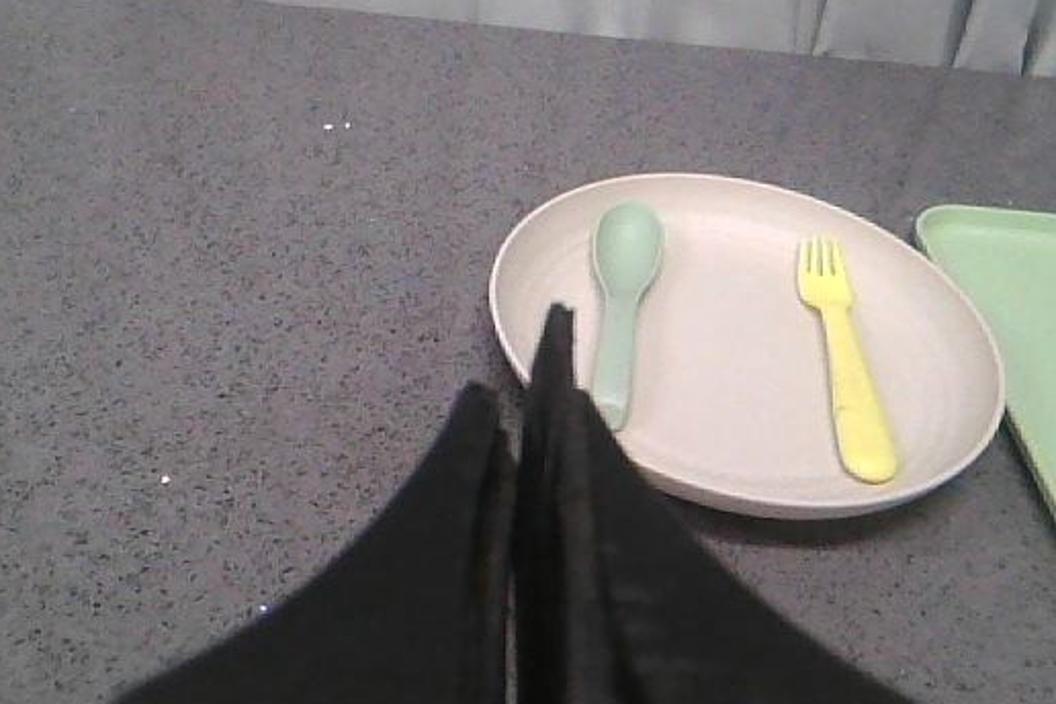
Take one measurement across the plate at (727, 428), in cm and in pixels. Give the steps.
Physical size ≈ 21.5 cm
Edge pixels: (496, 264), (995, 430)
Apparent size = √((995 − 496)² + (430 − 264)²) = 526 px
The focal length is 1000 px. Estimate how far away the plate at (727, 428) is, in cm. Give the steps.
Depth = focal length × physical size / apparent size = 1000 × 21.5 / 526 = 40.9 cm
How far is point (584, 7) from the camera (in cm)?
75.1
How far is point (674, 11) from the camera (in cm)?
75.2
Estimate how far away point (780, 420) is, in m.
0.430
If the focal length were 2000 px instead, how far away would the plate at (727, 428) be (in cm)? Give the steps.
Depth = focal length × physical size / apparent size = 2000 × 21.5 / 526 = 81.7 cm
